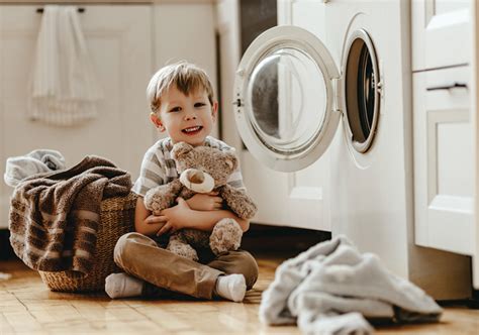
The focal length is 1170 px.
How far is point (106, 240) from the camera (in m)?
2.63
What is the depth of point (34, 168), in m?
2.75
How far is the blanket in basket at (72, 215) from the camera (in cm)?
257.9
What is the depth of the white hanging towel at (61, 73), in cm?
336.1
